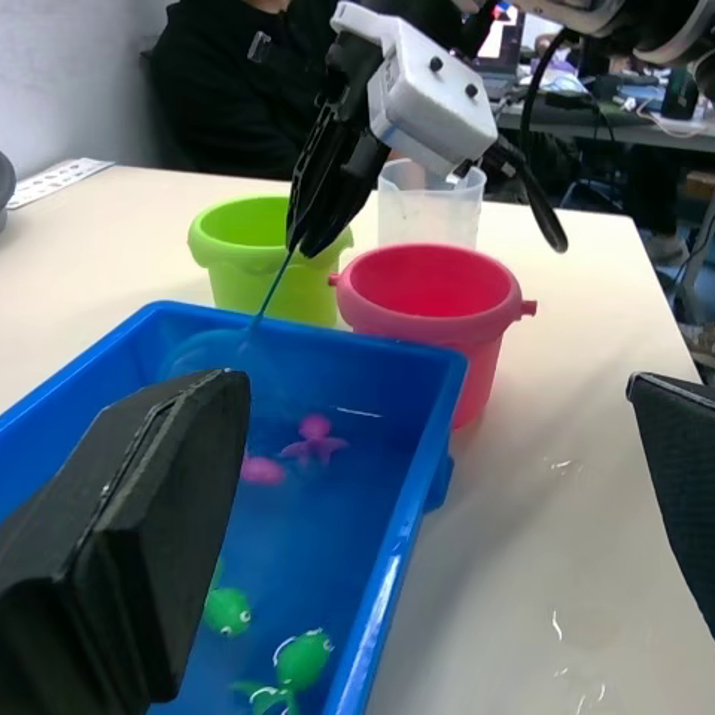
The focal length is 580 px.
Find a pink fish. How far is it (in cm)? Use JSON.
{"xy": [321, 446], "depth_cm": 34.6}
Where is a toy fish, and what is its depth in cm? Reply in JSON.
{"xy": [227, 614], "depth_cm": 24.7}
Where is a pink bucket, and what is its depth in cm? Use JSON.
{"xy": [432, 294], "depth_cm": 42.9}
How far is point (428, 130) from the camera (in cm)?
21.1
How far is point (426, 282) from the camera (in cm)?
42.5
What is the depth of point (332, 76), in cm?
26.2
